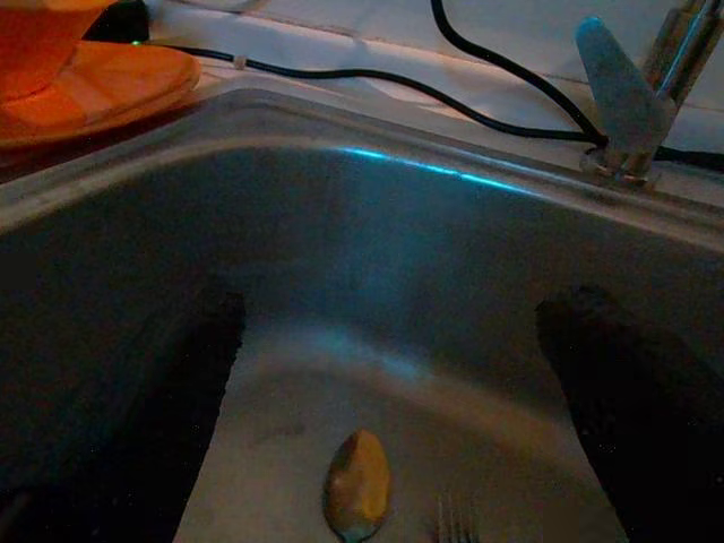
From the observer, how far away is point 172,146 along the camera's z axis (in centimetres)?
25.2

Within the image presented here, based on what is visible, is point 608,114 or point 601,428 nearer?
point 601,428

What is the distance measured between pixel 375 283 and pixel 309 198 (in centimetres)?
7.8

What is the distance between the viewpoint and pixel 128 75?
0.988ft

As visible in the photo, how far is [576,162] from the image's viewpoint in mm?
296

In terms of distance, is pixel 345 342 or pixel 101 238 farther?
pixel 345 342

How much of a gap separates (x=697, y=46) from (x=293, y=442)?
1.095 feet

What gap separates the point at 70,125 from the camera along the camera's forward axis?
0.24 m

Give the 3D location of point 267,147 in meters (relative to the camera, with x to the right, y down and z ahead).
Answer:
(-0.056, -0.072, 0.279)

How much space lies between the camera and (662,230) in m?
0.25

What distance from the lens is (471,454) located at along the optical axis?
0.31m

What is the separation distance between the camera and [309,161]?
28.8 cm

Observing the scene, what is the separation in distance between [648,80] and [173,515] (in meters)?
0.30

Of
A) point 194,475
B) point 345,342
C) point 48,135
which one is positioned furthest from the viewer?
point 345,342

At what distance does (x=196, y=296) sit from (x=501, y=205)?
22.7cm

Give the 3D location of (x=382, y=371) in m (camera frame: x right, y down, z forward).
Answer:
(0.019, 0.083, 0.349)

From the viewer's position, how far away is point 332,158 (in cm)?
28.9

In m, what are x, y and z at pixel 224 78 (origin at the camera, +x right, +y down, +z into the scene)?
(-0.105, -0.146, 0.355)

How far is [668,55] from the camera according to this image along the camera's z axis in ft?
0.80

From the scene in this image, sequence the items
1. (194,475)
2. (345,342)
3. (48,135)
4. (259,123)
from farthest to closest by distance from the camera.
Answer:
(345,342), (259,123), (48,135), (194,475)

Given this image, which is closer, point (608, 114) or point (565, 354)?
point (565, 354)

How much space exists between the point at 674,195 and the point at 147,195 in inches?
11.83

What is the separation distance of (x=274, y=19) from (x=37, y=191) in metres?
0.26
